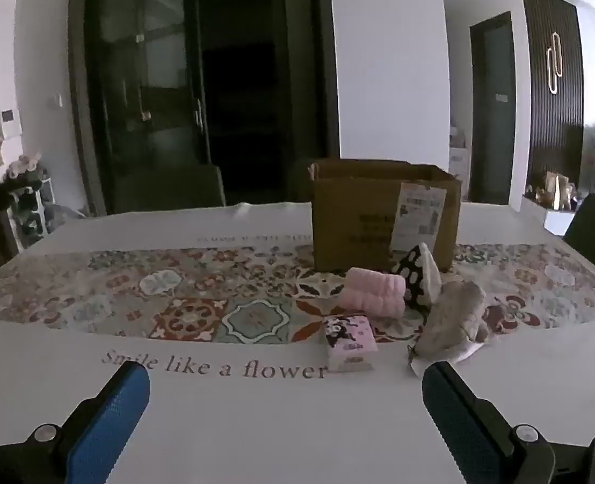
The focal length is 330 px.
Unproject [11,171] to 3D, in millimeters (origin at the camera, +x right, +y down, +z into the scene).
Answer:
(-1891, -531, 1553)

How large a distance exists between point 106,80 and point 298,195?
4.707 ft

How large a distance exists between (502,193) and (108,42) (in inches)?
141.60

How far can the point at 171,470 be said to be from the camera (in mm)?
215

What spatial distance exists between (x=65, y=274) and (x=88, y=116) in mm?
1626

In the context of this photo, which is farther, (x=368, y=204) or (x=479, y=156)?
(x=479, y=156)

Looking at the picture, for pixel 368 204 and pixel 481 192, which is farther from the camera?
pixel 481 192

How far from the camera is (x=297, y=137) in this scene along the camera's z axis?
1.798 meters

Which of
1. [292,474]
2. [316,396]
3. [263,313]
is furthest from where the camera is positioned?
[263,313]

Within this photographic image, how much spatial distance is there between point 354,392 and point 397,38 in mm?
1689

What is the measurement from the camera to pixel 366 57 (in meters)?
1.457

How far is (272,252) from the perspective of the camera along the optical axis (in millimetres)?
617

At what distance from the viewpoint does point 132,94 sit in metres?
1.686

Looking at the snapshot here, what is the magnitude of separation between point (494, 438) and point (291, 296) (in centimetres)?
41.9

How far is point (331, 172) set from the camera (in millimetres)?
608

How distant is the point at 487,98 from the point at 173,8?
3.188m

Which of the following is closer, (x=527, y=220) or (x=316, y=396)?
(x=316, y=396)

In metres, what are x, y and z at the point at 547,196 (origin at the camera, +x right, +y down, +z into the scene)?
(2.005, -0.410, 2.082)

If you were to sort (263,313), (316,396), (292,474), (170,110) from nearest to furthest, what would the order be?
1. (292,474)
2. (316,396)
3. (263,313)
4. (170,110)

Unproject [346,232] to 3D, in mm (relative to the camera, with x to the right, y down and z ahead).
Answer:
(74, -14, 502)

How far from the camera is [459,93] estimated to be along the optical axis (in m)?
3.399

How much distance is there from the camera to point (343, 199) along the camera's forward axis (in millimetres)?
481

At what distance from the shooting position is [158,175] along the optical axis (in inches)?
38.16
